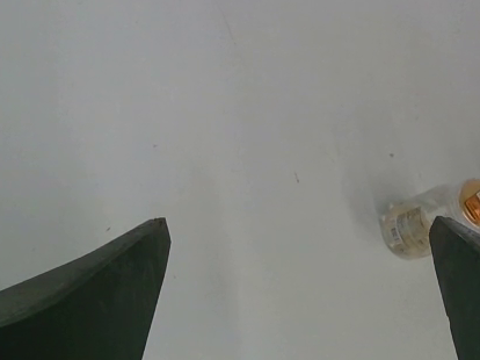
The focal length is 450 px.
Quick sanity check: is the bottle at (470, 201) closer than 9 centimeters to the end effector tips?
No
